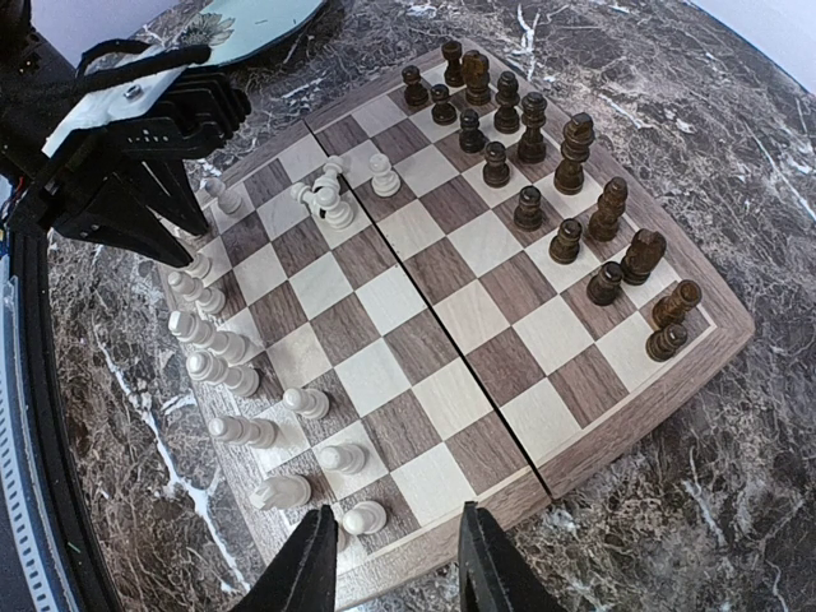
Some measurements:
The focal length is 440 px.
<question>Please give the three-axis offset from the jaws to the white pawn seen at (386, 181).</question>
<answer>left 0.7 cm, then up 4.6 cm, then forward 19.1 cm</answer>
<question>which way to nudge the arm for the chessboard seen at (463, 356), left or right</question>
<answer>right</answer>
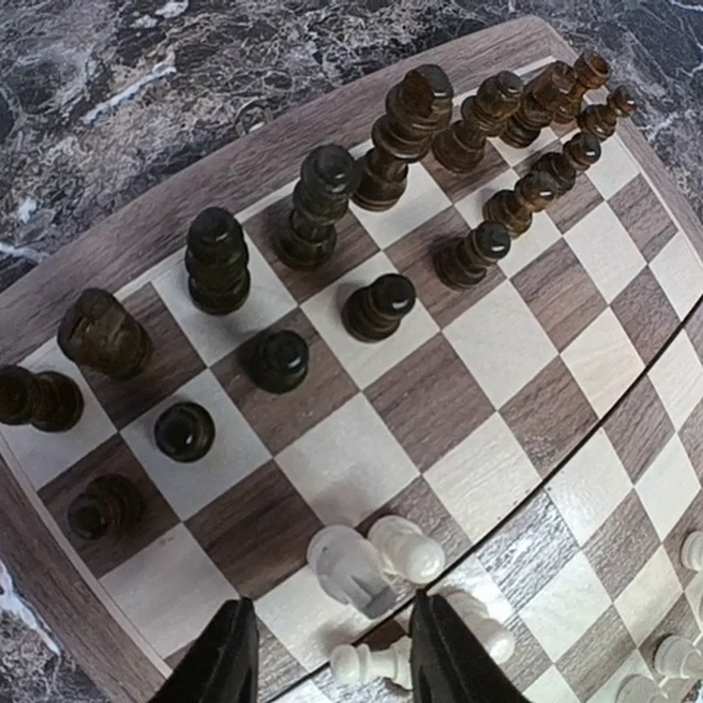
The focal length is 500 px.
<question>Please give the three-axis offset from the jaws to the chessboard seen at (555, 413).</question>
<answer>right 7.2 cm, then up 0.9 cm, then forward 6.6 cm</answer>
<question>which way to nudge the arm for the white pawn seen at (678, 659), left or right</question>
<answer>right</answer>
